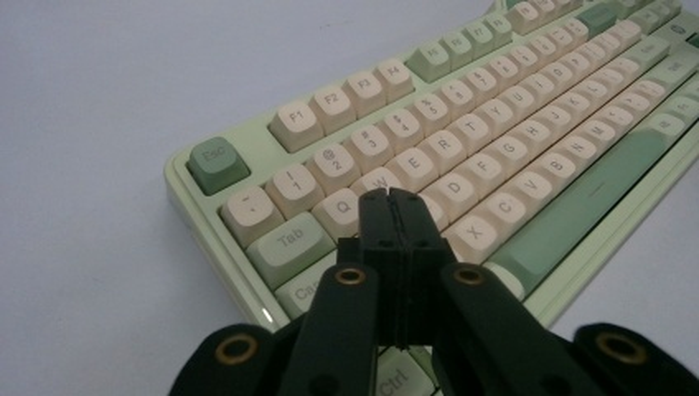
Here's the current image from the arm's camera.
[request] Any keys in view?
[reply] yep
[request] Let me check the distance from point column 627, row 131 to point column 30, row 93. (Unit: cm) Number only.
[reply] 32.9
